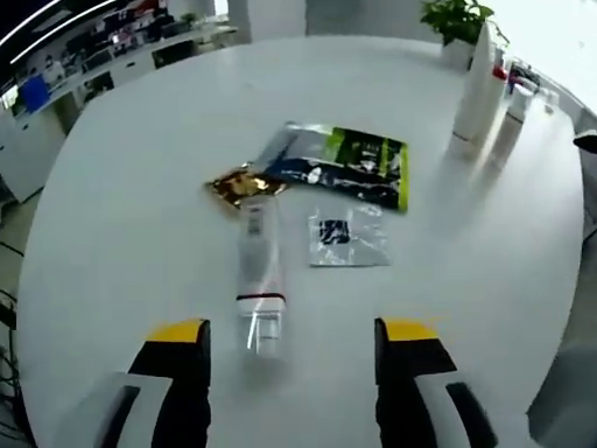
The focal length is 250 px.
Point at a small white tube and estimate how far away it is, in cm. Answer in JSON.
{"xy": [262, 305], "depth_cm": 13.0}
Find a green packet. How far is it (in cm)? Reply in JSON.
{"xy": [360, 165], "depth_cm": 24.4}
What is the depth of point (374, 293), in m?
0.16
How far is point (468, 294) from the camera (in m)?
0.14
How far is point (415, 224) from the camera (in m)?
0.19
